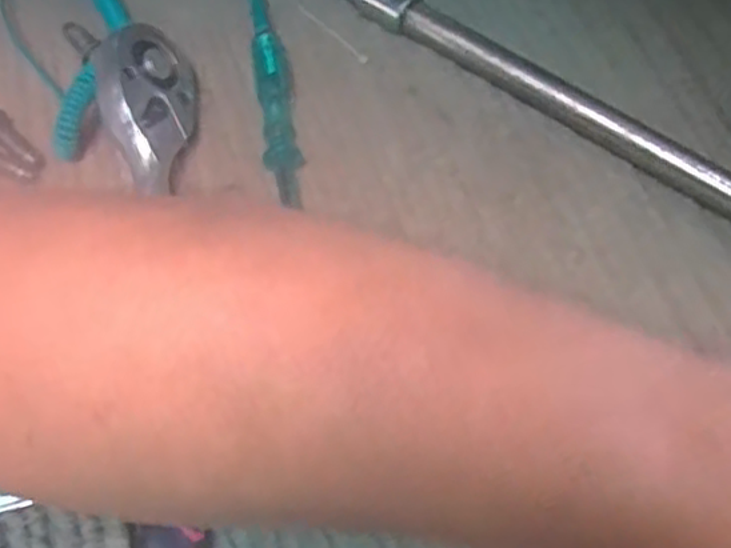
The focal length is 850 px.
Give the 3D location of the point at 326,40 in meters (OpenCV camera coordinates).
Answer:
(-0.020, -0.117, 0.418)

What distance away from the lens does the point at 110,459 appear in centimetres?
18.0

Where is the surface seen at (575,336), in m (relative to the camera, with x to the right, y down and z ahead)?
(0.042, 0.012, 0.176)

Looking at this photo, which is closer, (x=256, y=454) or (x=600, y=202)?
(x=256, y=454)

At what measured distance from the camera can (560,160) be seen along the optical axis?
1.270 ft

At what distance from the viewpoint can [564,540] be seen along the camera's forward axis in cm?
16.9

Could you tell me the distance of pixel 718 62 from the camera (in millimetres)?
414

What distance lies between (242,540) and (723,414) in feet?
0.621

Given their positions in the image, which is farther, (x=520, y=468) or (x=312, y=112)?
(x=312, y=112)

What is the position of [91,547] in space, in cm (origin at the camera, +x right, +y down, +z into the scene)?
(-9.6, 9.5, 29.6)

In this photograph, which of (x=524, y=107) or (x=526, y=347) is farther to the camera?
(x=524, y=107)

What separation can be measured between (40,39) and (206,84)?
10.1 cm

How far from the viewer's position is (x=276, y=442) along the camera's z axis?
0.172 m

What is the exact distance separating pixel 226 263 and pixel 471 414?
0.059 metres

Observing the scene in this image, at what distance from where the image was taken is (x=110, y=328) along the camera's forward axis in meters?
0.172

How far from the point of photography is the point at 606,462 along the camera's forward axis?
0.161 meters

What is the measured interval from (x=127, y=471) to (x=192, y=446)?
0.018m

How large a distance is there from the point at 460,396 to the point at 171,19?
318 mm

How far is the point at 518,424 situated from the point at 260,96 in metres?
0.256

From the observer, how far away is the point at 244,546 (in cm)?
30.3

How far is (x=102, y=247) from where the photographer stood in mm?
179
